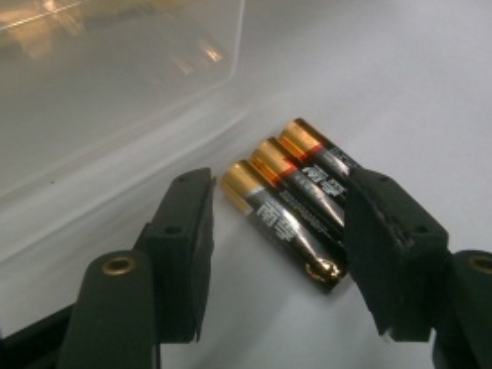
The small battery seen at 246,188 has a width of 1 cm.
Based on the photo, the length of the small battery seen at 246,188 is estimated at 5 cm.
